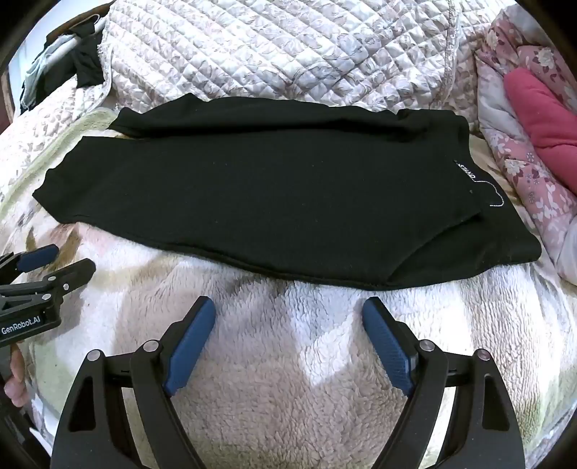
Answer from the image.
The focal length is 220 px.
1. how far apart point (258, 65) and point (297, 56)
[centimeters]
around 7 cm
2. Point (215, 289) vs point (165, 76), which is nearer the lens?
point (215, 289)
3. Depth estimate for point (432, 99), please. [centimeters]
around 29 cm
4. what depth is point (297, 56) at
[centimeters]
around 29 cm
